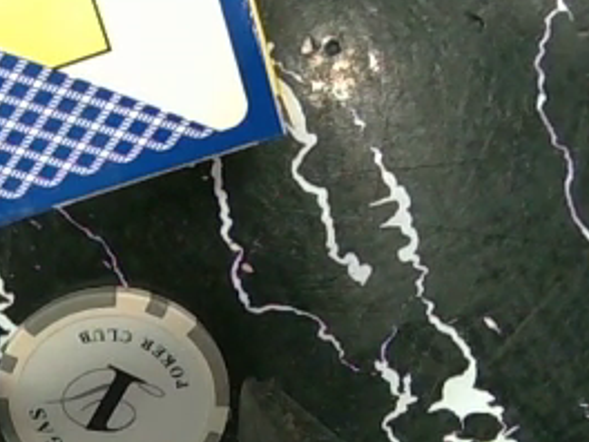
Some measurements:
How much farther off is the surface at x=583, y=184 than the surface at x=188, y=143? Report lengths in m.
=> ~0.035m
Say the depth of the surface at x=81, y=382. Report lengths in m.
=> ~0.140m
What depth would a depth sensor at the camera report for the surface at x=18, y=380? Report lengths in m.
=> ~0.138m
From the camera, how far is the surface at x=518, y=371? Report lengths in m.
=> ~0.159m
Estimate depth: the surface at x=114, y=237. Report lengths in m.
=> ~0.138m
depth of the surface at x=478, y=262
Report lengths in m.
=> ~0.151m
how far the surface at x=518, y=371 from the surface at x=188, y=143
Report lengths in m.
=> ~0.077m
